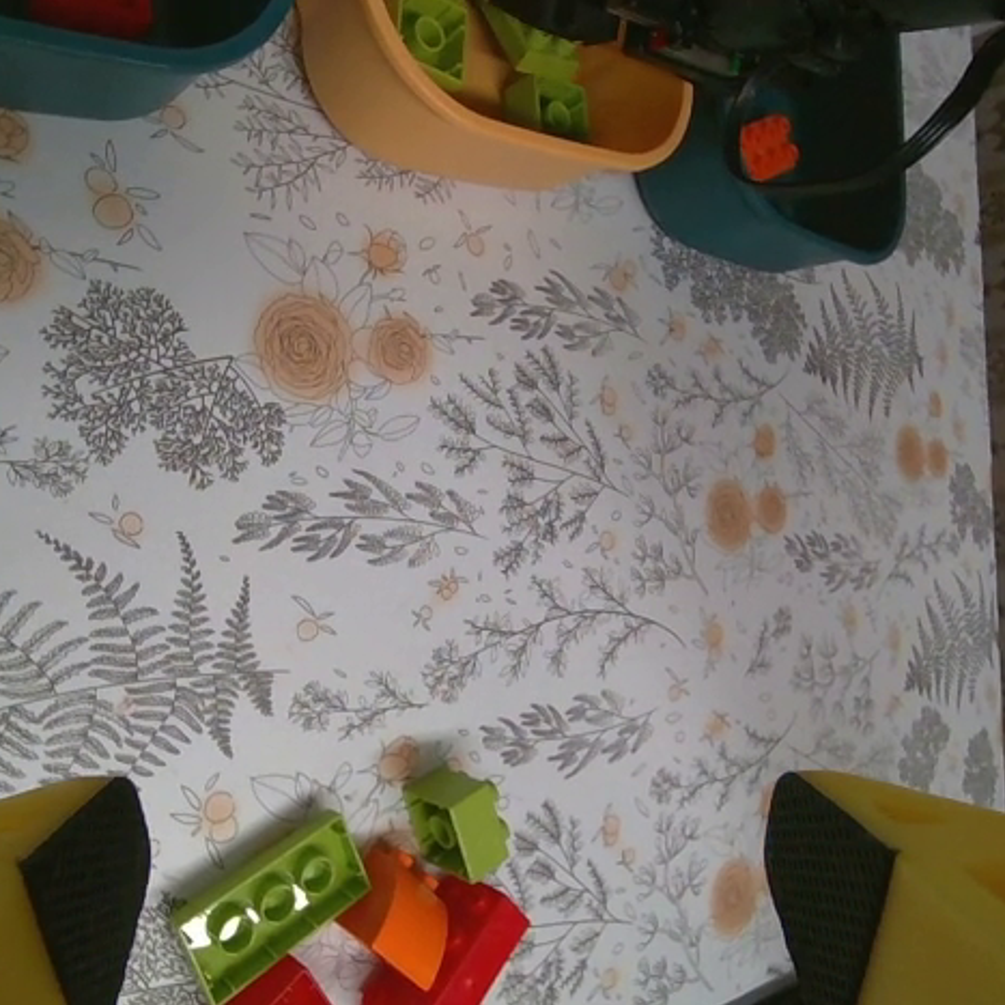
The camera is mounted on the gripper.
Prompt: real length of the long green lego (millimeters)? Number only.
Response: 64

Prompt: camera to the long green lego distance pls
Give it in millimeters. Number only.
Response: 279

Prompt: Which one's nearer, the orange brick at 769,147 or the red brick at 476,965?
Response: red brick

